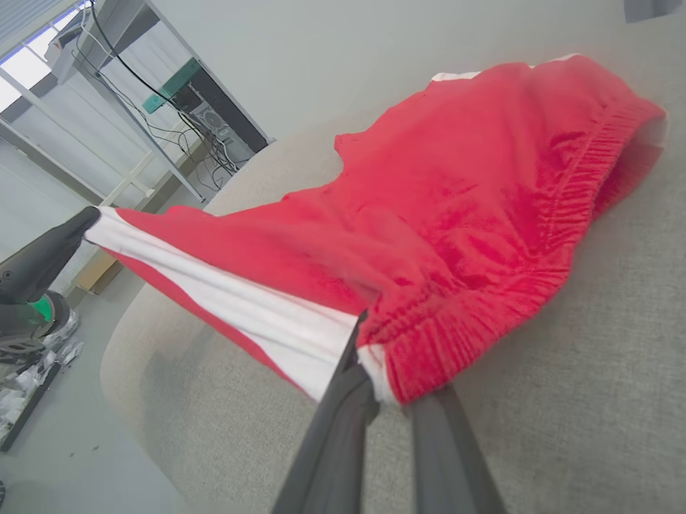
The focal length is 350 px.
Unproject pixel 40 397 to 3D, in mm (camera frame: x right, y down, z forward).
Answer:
(-1355, 632, 1647)

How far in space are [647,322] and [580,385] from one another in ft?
0.118

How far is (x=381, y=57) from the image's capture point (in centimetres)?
73.1

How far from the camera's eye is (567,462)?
0.374 feet

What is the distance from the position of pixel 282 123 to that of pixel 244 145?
74.3cm

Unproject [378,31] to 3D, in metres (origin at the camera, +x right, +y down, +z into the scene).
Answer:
(0.069, -0.430, 0.694)

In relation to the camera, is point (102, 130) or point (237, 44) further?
point (102, 130)

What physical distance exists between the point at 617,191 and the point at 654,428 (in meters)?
0.111

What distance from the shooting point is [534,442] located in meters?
0.125

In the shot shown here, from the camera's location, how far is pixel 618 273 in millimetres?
139

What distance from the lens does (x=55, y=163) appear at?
83.18 inches

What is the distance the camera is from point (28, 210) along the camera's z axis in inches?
82.45

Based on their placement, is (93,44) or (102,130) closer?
(93,44)

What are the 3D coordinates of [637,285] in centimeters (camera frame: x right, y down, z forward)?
(12.3, 1.1, 13.1)

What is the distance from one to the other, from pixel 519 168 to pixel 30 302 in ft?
1.152

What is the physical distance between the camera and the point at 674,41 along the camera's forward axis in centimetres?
21.6

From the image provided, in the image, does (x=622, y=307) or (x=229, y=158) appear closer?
(x=622, y=307)

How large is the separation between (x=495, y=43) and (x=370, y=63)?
0.873ft

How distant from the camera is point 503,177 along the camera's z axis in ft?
0.545

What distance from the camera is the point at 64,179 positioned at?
2.150 m

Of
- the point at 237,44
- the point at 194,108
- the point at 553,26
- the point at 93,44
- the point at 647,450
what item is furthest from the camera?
the point at 194,108

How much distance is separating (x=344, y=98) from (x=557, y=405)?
0.867 m

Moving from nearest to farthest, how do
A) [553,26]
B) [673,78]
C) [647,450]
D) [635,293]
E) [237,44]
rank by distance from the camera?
1. [647,450]
2. [635,293]
3. [673,78]
4. [553,26]
5. [237,44]
